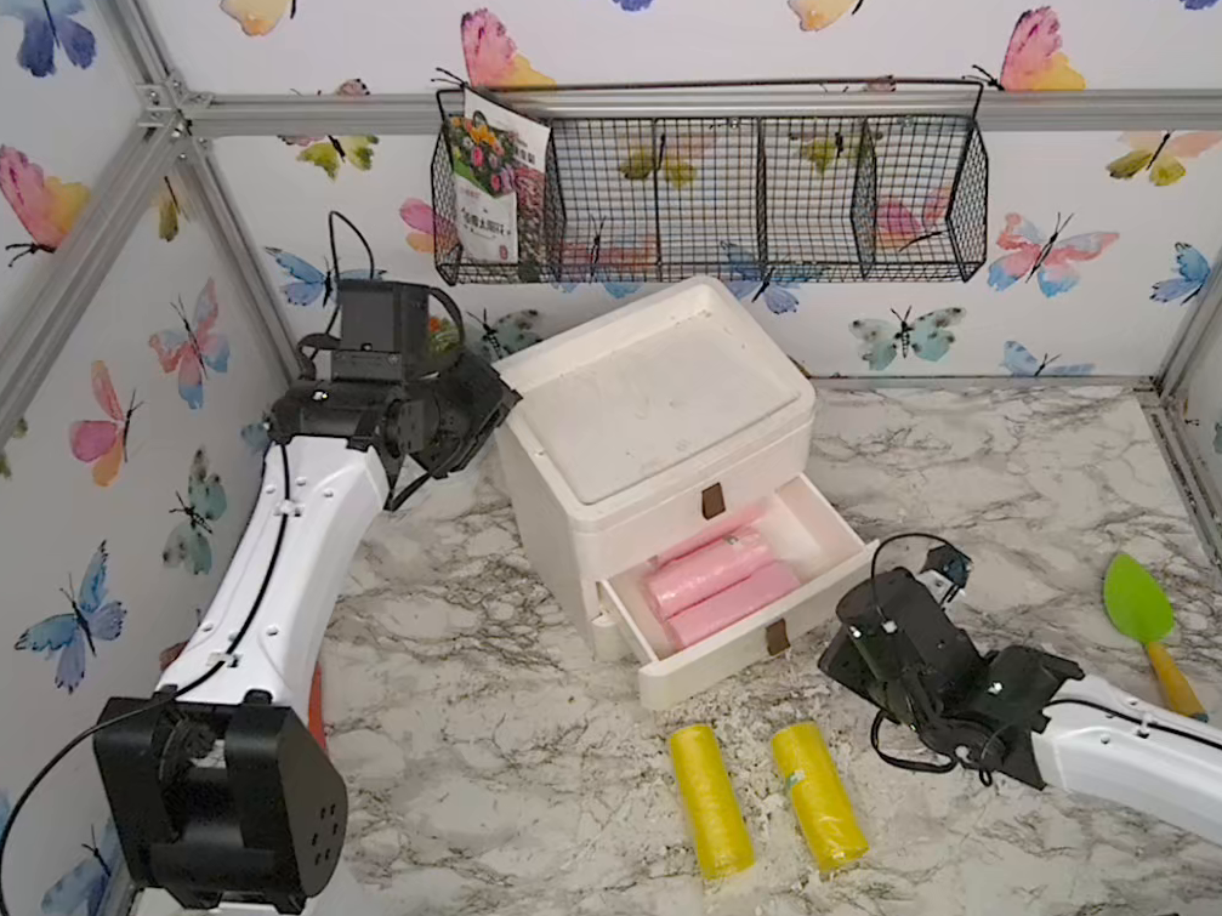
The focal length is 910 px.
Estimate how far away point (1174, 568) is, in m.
1.05
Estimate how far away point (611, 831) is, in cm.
86.0
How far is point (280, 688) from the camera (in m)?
0.46
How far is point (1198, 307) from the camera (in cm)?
116.1
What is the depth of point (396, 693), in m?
0.95
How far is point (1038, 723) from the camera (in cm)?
56.7
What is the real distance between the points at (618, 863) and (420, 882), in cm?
18.2
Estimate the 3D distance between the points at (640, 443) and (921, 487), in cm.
43.6
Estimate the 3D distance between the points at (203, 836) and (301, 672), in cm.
9.2
